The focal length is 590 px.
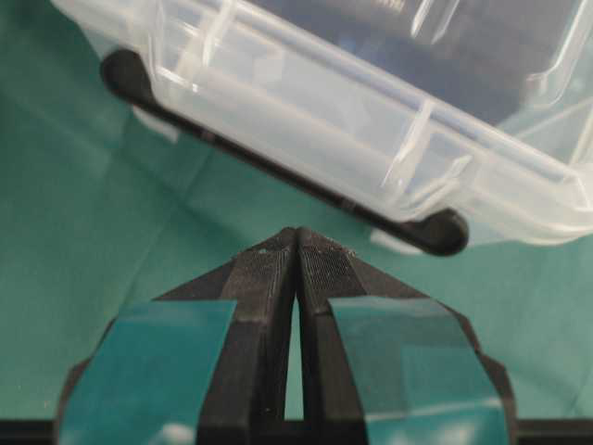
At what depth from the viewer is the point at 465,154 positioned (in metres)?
0.17

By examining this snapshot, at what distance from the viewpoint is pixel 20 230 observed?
0.32 meters

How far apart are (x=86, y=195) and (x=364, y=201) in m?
0.19

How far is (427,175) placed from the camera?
0.17 meters

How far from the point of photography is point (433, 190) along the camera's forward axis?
0.574ft

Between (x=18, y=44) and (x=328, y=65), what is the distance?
231 millimetres

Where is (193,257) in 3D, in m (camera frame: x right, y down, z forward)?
(-0.051, 0.021, 0.323)

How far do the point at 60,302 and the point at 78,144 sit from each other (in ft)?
0.28

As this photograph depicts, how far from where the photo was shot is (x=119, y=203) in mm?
323

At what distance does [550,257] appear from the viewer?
1.111 ft

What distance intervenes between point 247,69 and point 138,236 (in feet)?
0.57

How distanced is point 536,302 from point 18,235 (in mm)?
290

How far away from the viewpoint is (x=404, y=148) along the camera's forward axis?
6.82 inches

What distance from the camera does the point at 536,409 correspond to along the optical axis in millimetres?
328

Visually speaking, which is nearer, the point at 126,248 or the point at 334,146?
the point at 334,146

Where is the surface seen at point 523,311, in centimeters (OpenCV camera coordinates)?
(13.4, 5.3, 33.3)

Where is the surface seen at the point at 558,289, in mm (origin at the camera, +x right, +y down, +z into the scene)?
(156, 41, 337)

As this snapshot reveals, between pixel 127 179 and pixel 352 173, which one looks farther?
pixel 127 179

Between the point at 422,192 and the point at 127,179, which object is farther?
the point at 127,179

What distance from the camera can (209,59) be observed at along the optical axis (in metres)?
0.17

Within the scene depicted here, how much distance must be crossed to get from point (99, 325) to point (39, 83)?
138 mm
